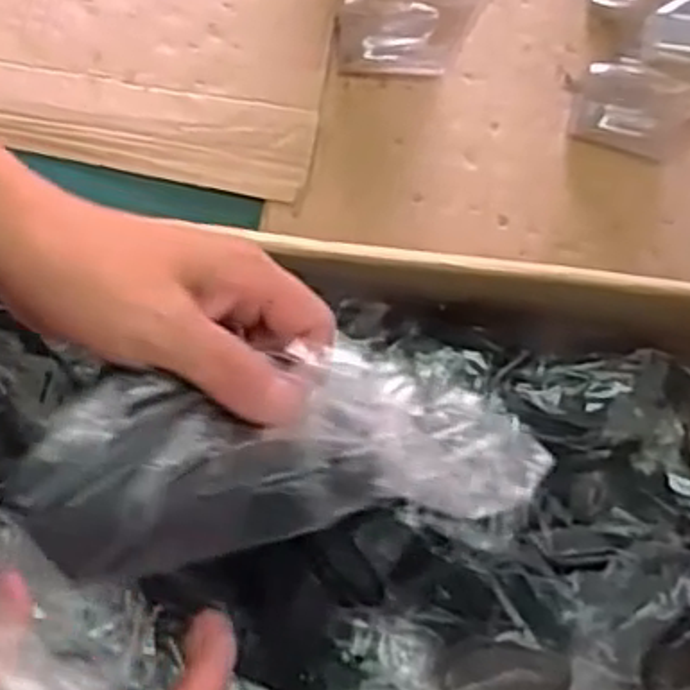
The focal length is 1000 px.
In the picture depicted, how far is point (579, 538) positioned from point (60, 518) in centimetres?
31.6

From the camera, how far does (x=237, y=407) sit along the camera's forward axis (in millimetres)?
333

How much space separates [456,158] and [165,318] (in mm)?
349

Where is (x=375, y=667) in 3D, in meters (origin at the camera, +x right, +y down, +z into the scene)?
(0.012, 0.160, 0.538)

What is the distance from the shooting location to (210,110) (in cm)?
59.4

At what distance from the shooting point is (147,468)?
0.322 m

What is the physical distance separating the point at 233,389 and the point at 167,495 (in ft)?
0.132

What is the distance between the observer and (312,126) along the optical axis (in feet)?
1.993

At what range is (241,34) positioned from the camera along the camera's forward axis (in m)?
0.605

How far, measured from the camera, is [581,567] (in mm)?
555

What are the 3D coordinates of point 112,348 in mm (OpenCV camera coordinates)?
(-76, 1, 321)

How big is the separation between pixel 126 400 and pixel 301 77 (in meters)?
0.336

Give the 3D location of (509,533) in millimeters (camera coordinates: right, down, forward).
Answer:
(81, 94, 553)

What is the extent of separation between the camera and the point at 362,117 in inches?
24.23

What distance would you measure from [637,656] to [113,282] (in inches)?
13.40

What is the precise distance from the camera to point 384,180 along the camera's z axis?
61.4cm

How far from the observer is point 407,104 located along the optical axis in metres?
0.619
